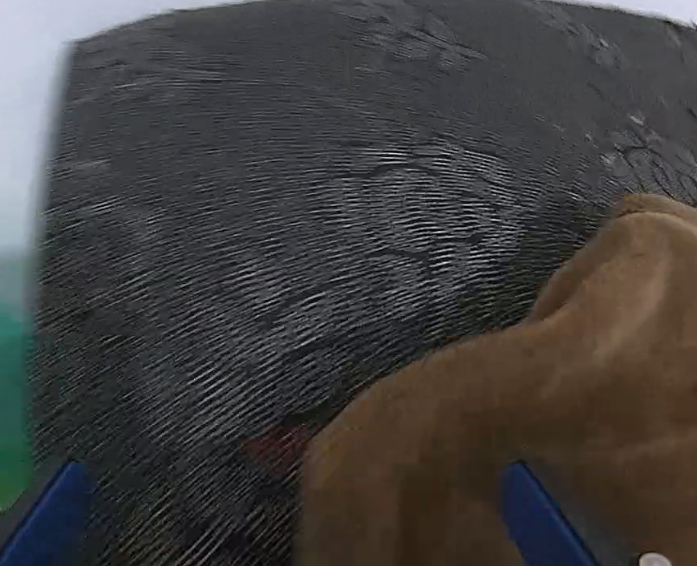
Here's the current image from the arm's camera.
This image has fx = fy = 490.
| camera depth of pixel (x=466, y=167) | 216 millimetres |
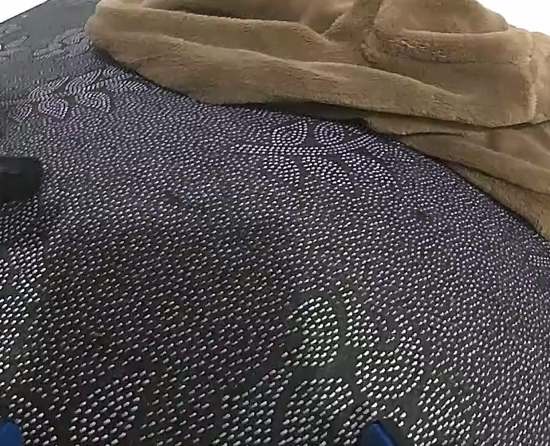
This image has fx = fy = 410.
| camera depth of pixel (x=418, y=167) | 215 millimetres |
